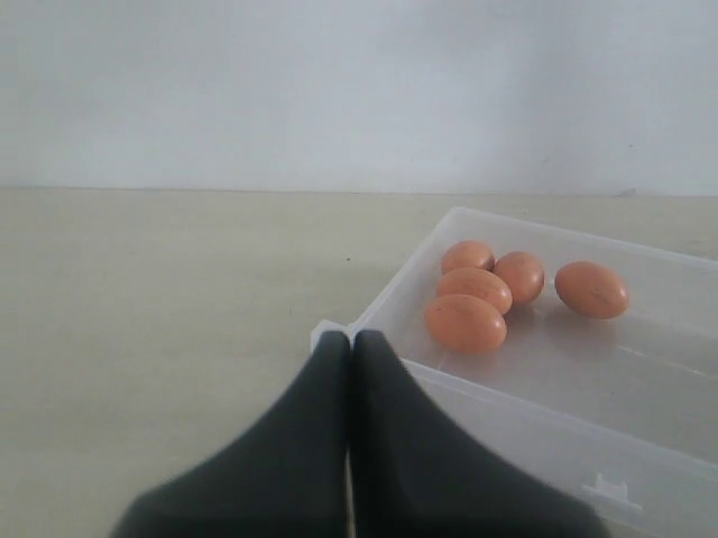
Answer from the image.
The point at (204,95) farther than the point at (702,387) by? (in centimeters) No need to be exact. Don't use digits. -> twenty-five centimetres
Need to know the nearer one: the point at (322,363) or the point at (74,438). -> the point at (322,363)
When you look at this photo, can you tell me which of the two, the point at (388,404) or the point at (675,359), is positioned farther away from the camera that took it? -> the point at (675,359)
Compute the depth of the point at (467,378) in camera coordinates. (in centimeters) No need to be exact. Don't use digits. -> thirty-nine centimetres
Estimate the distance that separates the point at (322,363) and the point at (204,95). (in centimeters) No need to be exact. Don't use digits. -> sixty centimetres
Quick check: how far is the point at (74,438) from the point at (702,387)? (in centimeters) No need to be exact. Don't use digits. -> forty-two centimetres
